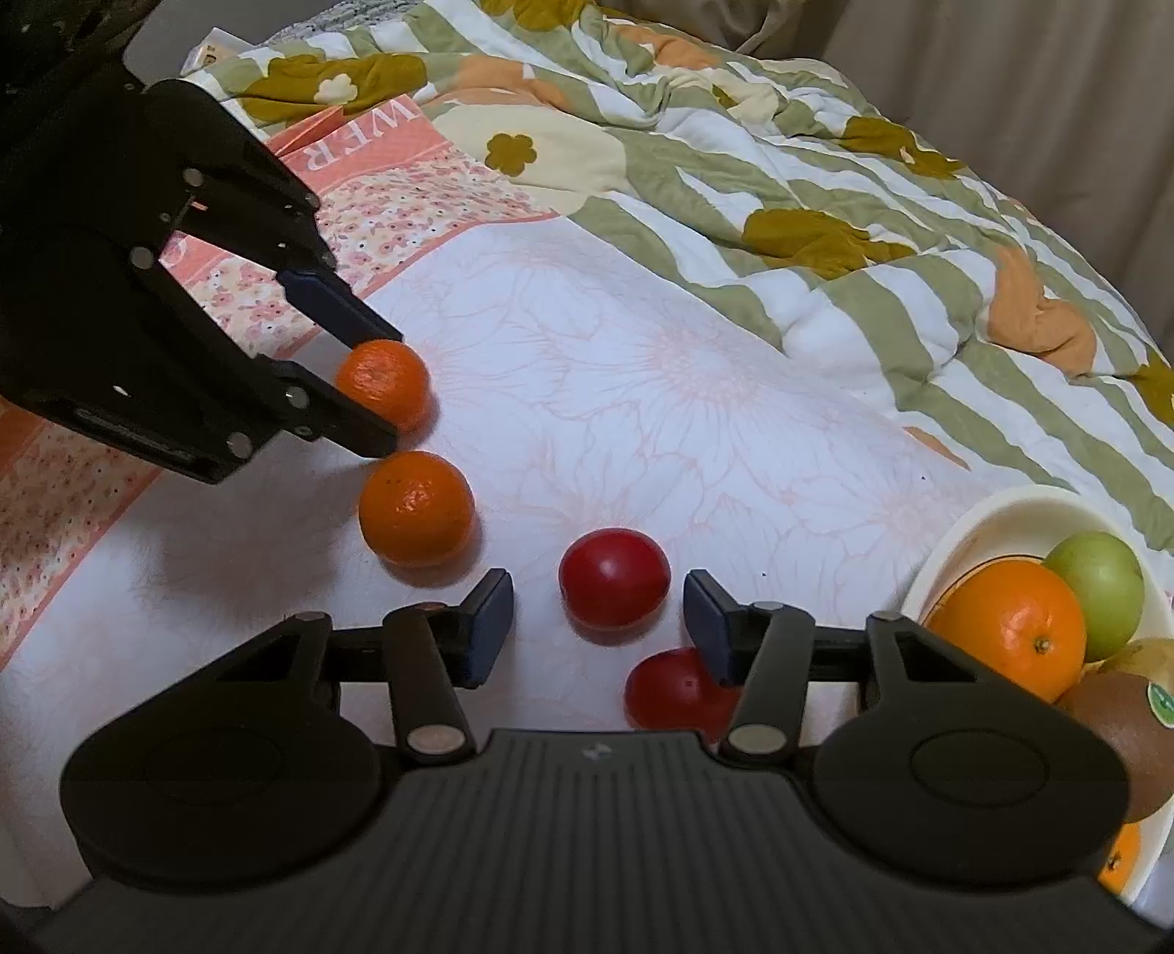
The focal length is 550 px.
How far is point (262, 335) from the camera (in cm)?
22.4
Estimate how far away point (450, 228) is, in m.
0.27
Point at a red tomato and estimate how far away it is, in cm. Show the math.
Pixel: (613, 574)
Edges: (562, 590), (668, 564)
Size in pixels = sqrt((668 - 562)**2 + (590 - 564)**2) = 109 px
Actual size ~ 3.2 cm
Depth = focal length * actual size / size in pixels = 550 * 3.2 / 109 = 16.1 cm
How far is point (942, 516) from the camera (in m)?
0.19
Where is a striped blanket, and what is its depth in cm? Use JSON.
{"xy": [748, 180], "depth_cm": 60.8}
